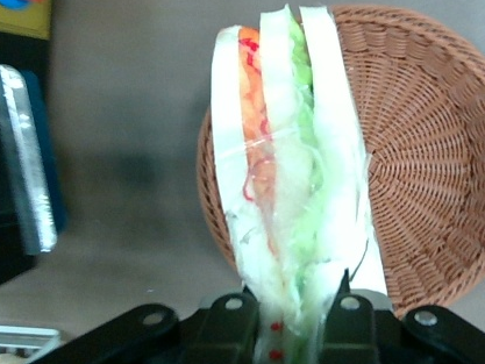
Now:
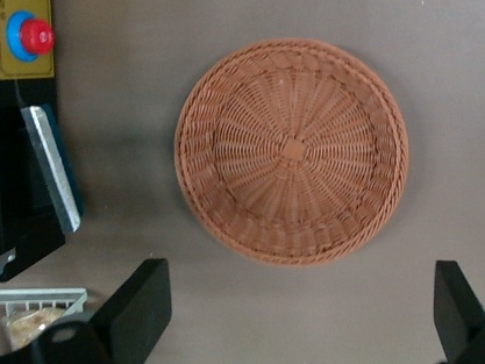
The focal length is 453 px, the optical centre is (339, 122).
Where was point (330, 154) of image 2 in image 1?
[410, 173]
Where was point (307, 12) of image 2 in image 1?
out of view
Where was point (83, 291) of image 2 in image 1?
[54, 334]
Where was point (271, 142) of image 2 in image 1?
hidden
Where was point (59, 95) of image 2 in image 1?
[52, 68]
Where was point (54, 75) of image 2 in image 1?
[48, 37]
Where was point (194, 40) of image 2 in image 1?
[238, 6]
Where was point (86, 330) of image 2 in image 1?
on the gripper
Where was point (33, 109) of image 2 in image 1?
[4, 70]
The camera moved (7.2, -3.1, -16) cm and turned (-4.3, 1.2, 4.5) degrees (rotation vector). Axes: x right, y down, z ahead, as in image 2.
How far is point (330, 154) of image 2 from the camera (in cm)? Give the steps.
Match in image 1: (410, 173)
Lens distortion: small
Without the rotation = (410, 173) rotated by (4.3, -1.2, -4.5) degrees = (402, 133)
Disparity in x = 402 - 330 = 72 px
Pixels from centre = 402 - 339 = 63 px
Depth = (focal length × move right - pixels from centre × move ahead) / disparity = (453 × 7.2 - 63 × (-16)) / 72 = (3261.6 - (-1008)) / 72 = 4269.6 / 72 = 59.3 cm
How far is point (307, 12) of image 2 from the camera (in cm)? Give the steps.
Match in image 1: out of view, so can't triangulate
Depth ≈ 58.6 cm
